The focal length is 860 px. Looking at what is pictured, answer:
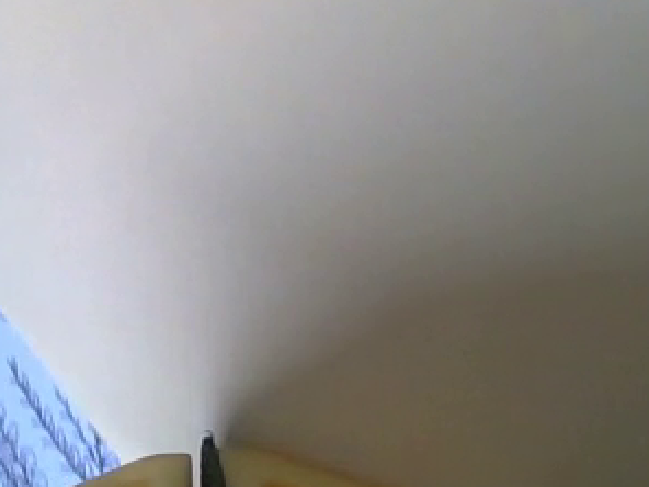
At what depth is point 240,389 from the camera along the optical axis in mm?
91

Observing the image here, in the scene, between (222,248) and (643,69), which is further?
(222,248)

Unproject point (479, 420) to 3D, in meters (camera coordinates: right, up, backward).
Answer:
(0.012, -0.014, -0.074)

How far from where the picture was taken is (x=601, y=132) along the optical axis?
0.061 meters

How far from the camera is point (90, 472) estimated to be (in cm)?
11.3

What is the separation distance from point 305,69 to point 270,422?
3.7 cm

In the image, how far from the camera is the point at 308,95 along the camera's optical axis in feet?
0.241

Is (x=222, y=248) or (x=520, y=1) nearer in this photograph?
(x=520, y=1)

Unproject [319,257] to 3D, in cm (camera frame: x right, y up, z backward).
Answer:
(-0.1, -0.1, -7.9)

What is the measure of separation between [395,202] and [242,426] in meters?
0.034

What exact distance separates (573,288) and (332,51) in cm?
2.6

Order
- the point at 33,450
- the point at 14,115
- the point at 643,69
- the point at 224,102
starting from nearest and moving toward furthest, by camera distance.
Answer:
the point at 643,69 → the point at 224,102 → the point at 14,115 → the point at 33,450

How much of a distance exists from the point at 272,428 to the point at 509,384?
0.028 m

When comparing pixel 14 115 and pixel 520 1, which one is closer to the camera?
pixel 520 1

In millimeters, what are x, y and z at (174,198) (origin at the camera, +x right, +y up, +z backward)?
(-16, 5, -87)

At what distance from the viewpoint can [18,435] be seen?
12.2cm

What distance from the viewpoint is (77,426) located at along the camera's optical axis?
0.366 ft

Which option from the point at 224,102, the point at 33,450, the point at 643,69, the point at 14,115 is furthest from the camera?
the point at 33,450

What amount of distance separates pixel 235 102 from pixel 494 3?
0.027 meters

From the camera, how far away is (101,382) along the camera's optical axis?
0.345 ft

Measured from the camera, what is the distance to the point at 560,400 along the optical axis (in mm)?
69

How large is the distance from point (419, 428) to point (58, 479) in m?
0.063

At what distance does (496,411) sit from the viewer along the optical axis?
0.073 metres
